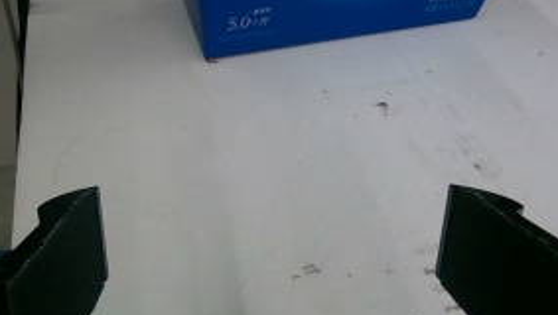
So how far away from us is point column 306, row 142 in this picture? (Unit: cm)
29.8 cm.
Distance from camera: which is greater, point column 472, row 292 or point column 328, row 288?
Point column 328, row 288.
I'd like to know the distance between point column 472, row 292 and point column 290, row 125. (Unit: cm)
22.1 cm.
